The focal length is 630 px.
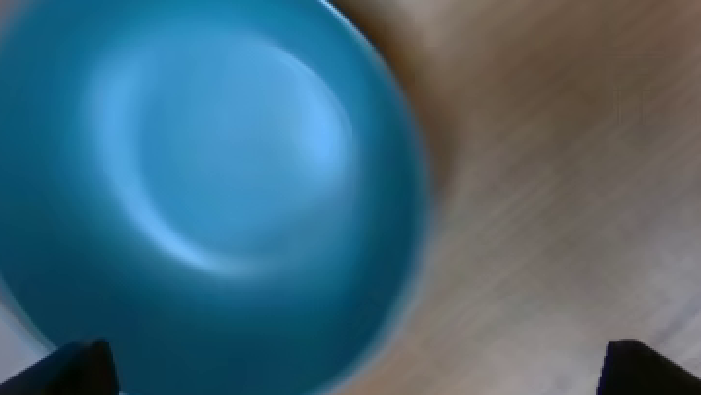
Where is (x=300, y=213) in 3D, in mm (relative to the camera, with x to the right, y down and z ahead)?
(-21, 6, 276)

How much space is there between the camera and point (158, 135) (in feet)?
0.90

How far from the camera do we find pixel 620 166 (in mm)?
252

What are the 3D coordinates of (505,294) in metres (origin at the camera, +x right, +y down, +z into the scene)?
(0.067, 0.042, 0.278)

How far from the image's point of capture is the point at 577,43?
0.786ft

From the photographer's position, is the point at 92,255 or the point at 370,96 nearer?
the point at 370,96

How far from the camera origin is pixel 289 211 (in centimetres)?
27.7

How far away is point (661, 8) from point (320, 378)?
0.19 metres

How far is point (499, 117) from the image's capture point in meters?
0.25

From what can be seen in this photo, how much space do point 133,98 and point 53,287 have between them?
0.08m

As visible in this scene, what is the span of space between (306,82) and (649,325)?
17.7 cm

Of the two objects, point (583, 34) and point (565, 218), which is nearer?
point (583, 34)

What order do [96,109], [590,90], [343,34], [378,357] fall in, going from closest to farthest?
[343,34] → [590,90] → [96,109] → [378,357]

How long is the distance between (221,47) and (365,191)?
8.5cm

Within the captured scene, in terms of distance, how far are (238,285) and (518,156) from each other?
13.4 cm

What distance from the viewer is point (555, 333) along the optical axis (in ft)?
0.92

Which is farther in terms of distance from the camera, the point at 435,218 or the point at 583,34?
the point at 435,218

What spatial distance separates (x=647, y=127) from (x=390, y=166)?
102mm

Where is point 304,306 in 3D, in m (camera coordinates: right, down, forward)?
(-0.019, 0.046, 0.273)

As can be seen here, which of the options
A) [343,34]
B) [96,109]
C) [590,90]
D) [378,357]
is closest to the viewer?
[343,34]

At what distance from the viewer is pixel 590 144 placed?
25.1 cm

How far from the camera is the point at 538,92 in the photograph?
0.25 m

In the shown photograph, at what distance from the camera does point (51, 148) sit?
0.26 m
